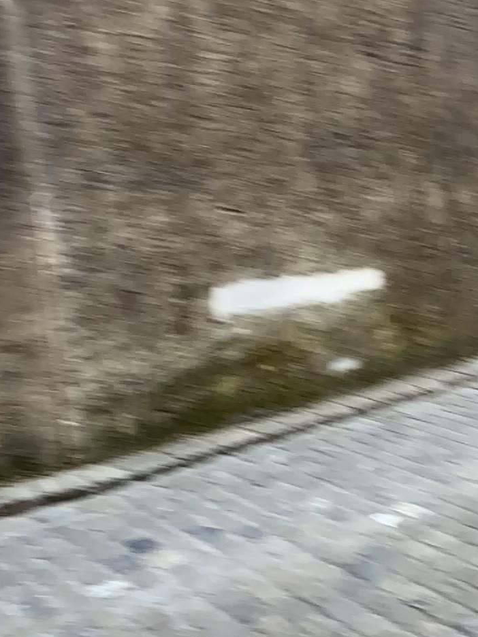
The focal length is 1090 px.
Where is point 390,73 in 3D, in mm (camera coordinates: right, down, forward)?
(631, -1018, 4555)

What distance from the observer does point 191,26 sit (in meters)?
3.83

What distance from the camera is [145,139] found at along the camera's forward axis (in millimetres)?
3728

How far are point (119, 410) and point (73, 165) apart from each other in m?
0.84

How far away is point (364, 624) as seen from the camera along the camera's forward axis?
2659 mm

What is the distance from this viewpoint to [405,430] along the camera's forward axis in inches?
164

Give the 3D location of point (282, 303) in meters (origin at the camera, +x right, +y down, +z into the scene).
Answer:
(0.17, -0.06, 4.21)

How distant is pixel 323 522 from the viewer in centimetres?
328

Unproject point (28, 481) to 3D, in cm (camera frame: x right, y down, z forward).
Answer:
(-68, 53, 353)

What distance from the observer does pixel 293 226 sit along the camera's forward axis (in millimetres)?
4238

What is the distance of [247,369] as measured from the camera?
412cm

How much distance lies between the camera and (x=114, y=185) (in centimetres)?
366

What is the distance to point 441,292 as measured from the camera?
4897 mm
